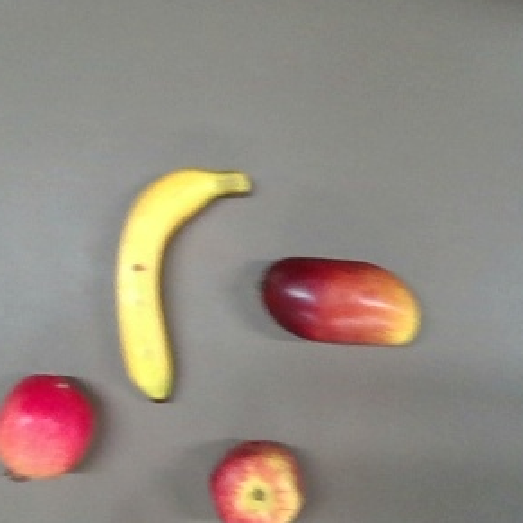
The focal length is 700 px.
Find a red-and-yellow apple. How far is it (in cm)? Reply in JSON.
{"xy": [254, 484], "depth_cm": 51.7}
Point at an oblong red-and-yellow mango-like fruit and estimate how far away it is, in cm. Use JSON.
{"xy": [345, 302], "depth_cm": 51.7}
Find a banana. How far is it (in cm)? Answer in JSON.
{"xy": [178, 195], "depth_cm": 54.3}
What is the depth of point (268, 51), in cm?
56.3
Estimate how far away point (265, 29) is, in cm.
56.2
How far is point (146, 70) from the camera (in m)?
0.57
